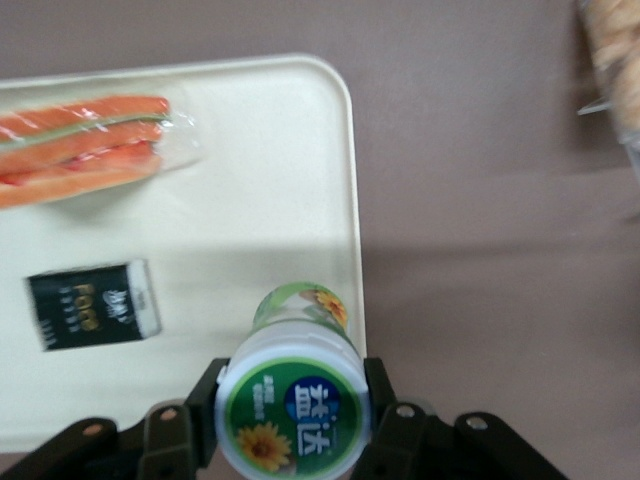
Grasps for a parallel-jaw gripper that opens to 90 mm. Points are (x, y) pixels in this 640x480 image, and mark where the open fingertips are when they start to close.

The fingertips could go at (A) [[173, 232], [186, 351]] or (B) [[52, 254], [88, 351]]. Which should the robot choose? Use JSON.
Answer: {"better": "B", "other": "misses"}

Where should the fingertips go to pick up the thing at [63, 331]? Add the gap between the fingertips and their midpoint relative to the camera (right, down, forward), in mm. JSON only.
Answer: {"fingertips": [[89, 249], [112, 349]], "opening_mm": 76, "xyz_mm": [-162, 44, 277]}

